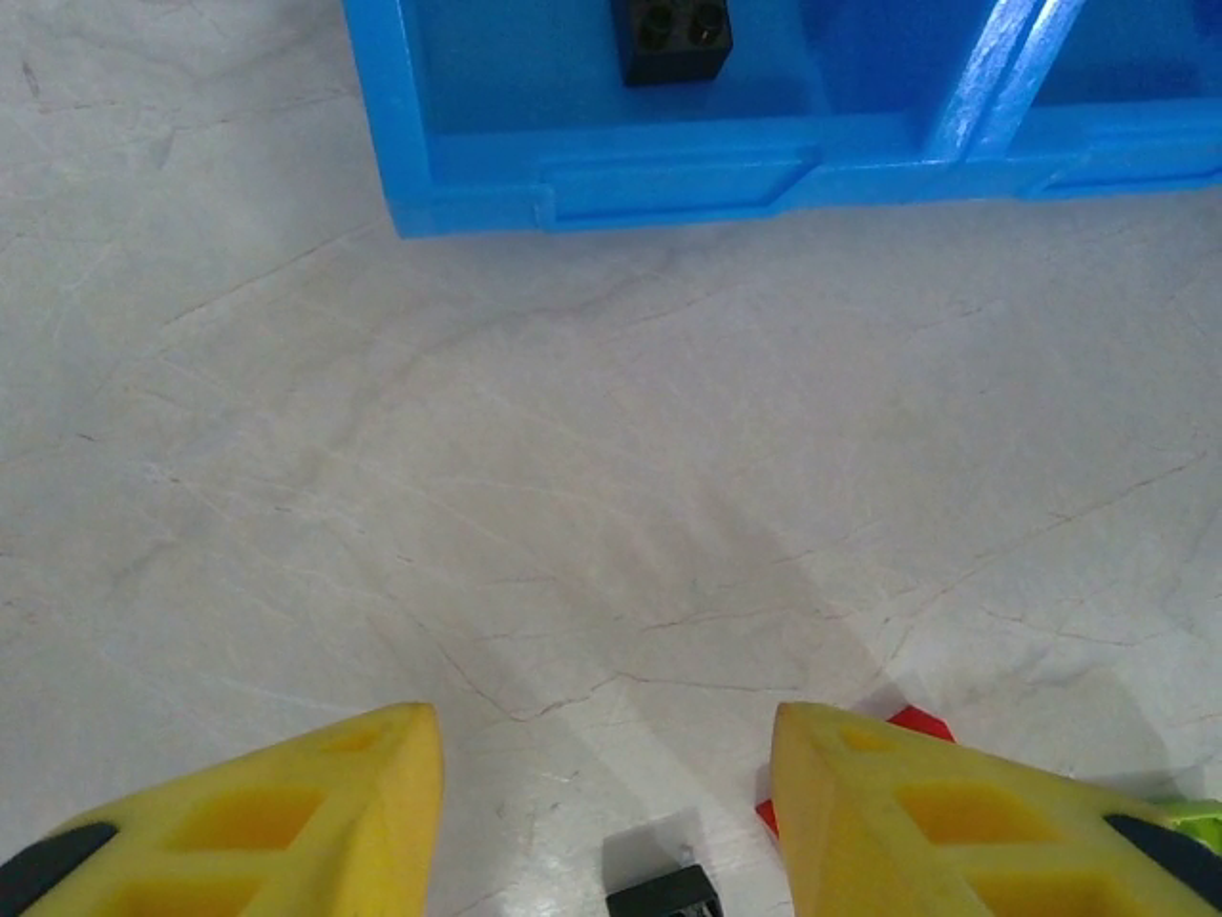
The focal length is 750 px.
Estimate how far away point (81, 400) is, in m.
0.218
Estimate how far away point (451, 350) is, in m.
0.234
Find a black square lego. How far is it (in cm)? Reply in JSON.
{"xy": [673, 39], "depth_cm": 22.9}
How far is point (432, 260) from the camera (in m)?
0.235
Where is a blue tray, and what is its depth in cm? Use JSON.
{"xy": [1041, 75], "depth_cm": 18.4}
